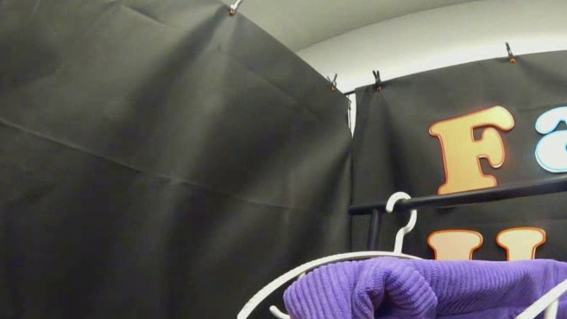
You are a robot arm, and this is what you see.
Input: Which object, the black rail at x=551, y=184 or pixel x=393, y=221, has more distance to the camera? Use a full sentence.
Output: For the black rail at x=551, y=184 versus pixel x=393, y=221, the deeper object is pixel x=393, y=221.
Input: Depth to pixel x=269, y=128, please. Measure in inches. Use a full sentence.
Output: From where the picture was taken, pixel x=269, y=128 is about 30 in away.
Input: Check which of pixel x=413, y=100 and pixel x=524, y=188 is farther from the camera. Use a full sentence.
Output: Of pixel x=413, y=100 and pixel x=524, y=188, the camera is farther from pixel x=413, y=100.
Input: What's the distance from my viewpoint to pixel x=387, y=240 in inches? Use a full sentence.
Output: Pixel x=387, y=240 has a depth from the camera of 31 in.
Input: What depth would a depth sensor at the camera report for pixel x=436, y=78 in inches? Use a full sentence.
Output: The camera is separated from pixel x=436, y=78 by 35 in.
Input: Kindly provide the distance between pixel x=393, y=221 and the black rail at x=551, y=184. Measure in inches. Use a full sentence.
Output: distance from pixel x=393, y=221 to the black rail at x=551, y=184 is roughly 27 in
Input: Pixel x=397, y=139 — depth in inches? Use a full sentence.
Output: Pixel x=397, y=139 sits 35 in from the camera.
